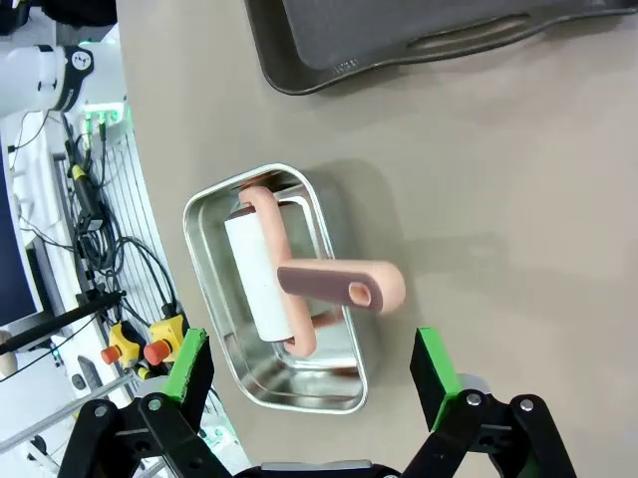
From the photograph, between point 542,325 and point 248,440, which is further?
point 248,440

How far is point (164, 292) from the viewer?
0.650m

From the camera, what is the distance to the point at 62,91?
43.6 cm

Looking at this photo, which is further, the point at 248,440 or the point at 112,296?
the point at 112,296

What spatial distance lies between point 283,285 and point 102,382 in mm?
969

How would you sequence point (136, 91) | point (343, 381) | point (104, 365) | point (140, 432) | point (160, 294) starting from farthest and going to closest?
point (104, 365), point (160, 294), point (136, 91), point (343, 381), point (140, 432)

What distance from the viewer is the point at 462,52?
0.169m

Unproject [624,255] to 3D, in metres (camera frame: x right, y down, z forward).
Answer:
(0.200, 0.007, 0.178)

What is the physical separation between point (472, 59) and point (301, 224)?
177 millimetres

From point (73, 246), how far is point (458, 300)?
88.3 centimetres

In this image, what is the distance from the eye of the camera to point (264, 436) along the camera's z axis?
15.34 inches

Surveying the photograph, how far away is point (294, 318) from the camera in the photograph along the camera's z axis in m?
0.259

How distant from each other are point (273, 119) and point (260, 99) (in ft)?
0.072

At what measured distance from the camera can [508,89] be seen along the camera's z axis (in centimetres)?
19.3

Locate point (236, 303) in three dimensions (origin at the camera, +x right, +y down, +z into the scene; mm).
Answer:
(-73, 51, 307)

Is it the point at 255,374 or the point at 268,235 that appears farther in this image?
the point at 255,374

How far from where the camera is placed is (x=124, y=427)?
0.272 ft

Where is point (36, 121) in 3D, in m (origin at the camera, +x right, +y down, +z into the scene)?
(-0.779, -0.336, 0.728)

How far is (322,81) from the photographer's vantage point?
9.06 inches

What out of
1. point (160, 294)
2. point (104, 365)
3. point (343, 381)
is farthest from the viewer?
point (104, 365)

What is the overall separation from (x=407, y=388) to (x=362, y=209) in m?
0.154

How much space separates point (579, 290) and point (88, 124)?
0.748m

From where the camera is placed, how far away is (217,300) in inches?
11.48
